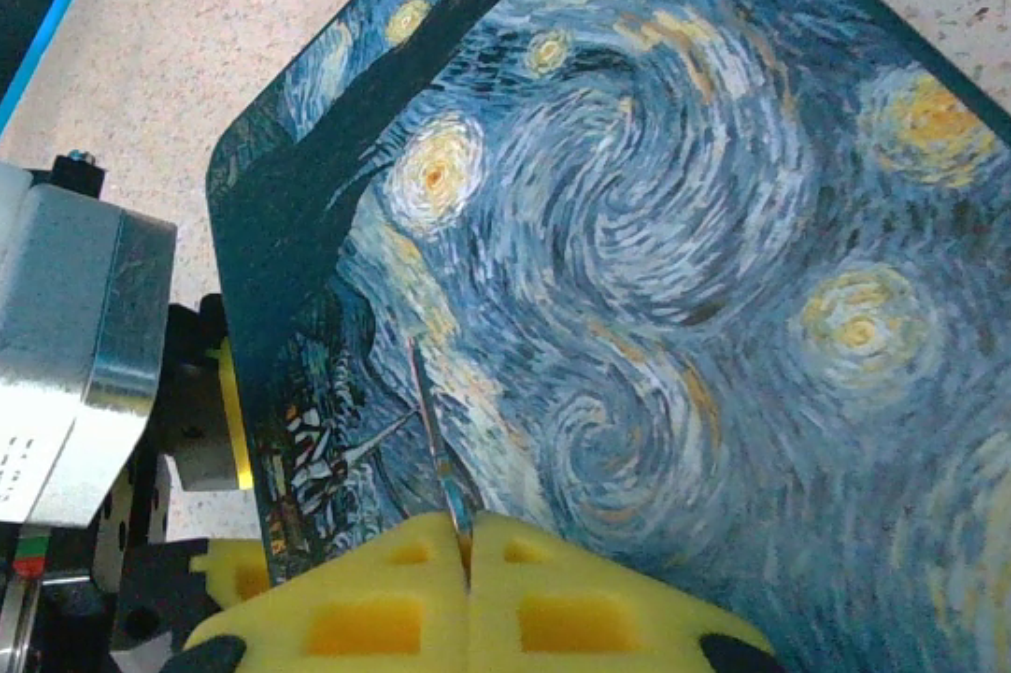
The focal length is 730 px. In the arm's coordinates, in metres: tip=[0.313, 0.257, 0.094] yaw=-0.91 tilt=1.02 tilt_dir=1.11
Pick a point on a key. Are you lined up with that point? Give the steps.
Key: at (428, 419)
Going straight down, the gripper lands at: (504, 558)
Error right in the picture ≈ -0.013 m
Error up in the picture ≈ 0.021 m
Picture right, in the arm's axes = (cos(yaw), sin(yaw)) = (cos(-0.91), sin(-0.91)) = (0.614, -0.790)
Picture up, in the arm's axes = (-sin(yaw), cos(yaw)) = (0.790, 0.614)
Move = error right × picture right + error up × picture up = -0.013 × (0.614, -0.790) + 0.021 × (0.790, 0.614) = (0.009, 0.023) m
New position = tip + move = (0.313, 0.257) + (0.009, 0.023) = (0.322, 0.280) m
Length of the move = √(0.009² + 0.023²) = 0.025 m
Lined up (within 0.02 m)? 0.025 ≥ 0.02, so no
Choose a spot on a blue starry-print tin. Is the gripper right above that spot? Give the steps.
Blue starry-print tin: at (662, 202)
Going straight down, the gripper lands at: (504, 558)
Error right in the picture ≈ 0.029 m
Error up in the picture ≈ 0.044 m
Picture right, in the arm's axes = (cos(yaw), sin(yaw)) = (cos(-0.91), sin(-0.91)) = (0.614, -0.790)
Picture up, in the arm's axes = (-sin(yaw), cos(yaw)) = (0.790, 0.614)
Move = error right × picture right + error up × picture up = 0.029 × (0.614, -0.790) + 0.044 × (0.790, 0.614) = (0.053, 0.004) m
New position = tip + move = (0.313, 0.257) + (0.053, 0.004) = (0.366, 0.261) m
Length of the move = √(0.053² + 0.004²) = 0.053 m
Lined up (within 0.02 m)? 0.053 ≥ 0.02, so no
